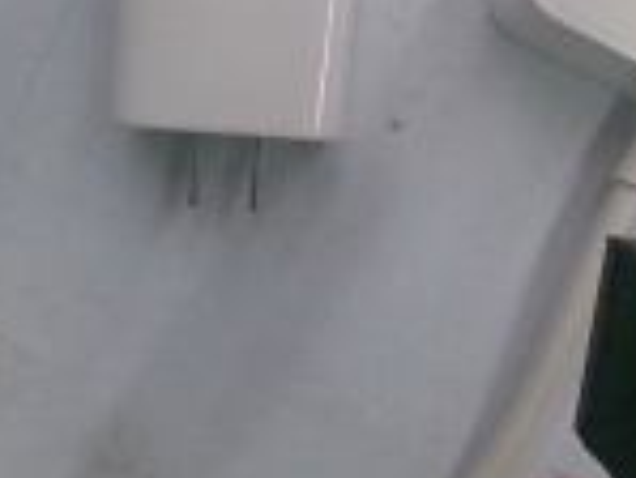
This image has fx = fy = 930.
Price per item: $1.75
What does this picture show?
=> A white plug with two thin metal prongs lies on a pale grey surface, with parts of other white objects and a black shape at the right edge.
Measure how far the surface at (424, 386) and the point located at (241, 6) are from each other. Reply in plain English.
=> The straight-line distance between the surface at (424, 386) and the point located at (241, 6) is 91 mm.
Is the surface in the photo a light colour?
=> Yes, the surface is a light grey.
What's the distance to the surface at (300, 91) from the camera position? Reply in plain English.
=> In this image, the depth of the surface at (300, 91) is roughly 175 mm.
Looking at this photo, what's the depth of the point located at (241, 6)? Reply in plain English.
=> The depth of the point located at (241, 6) is 174 mm.
Judging from the image, how far is the surface at (510, 198) from the surface at (300, 91)? Reply in plain English.
=> The actual distance between the surface at (510, 198) and the surface at (300, 91) is close to 56 mm.
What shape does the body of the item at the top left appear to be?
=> Roughly rectangular
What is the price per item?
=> The price per item is $1.75.
